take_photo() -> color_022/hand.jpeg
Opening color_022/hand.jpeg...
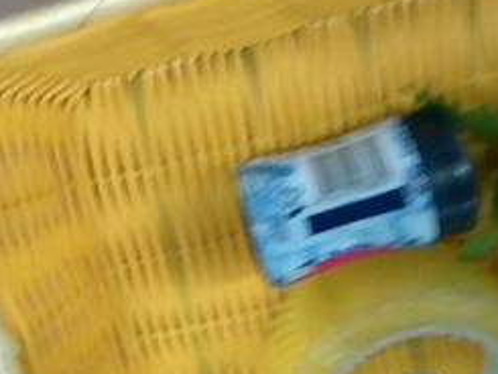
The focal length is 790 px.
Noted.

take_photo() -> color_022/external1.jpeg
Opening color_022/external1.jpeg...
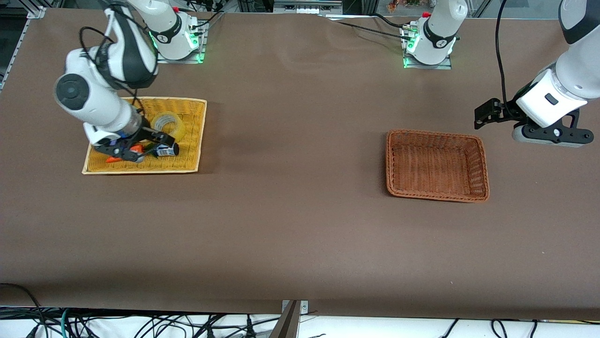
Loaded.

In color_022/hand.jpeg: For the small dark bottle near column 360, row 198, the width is 0.04m.
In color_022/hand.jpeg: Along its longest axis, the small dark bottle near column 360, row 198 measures 0.08m.
